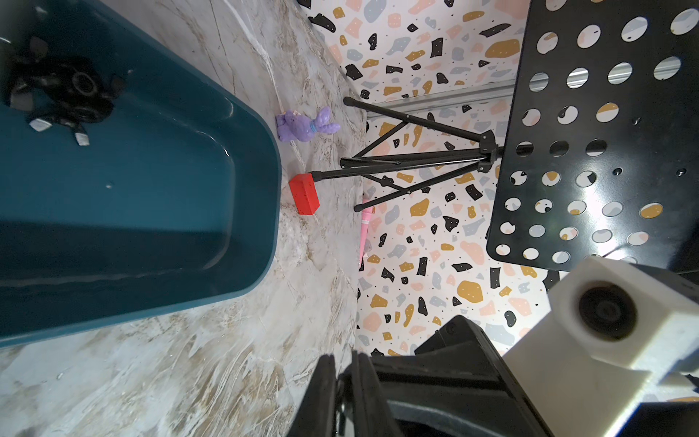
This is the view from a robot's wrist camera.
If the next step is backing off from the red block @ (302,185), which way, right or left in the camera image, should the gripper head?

right

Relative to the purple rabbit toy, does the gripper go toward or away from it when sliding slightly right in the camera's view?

away from

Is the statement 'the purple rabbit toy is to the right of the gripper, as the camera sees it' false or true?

false

